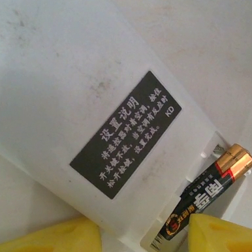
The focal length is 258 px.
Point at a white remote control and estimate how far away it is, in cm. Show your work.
Location: (58, 93)
Edges: (24, 172), (130, 27)
Apparent size = sqrt((130 - 24)^2 + (172 - 27)^2) = 180 px
Physical size ≈ 5.1 cm
Depth = focal length * physical size / apparent size = 258 * 5.1 / 180 = 7.3 cm
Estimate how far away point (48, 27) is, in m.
0.07
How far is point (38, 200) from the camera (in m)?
0.08
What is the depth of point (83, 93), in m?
0.07
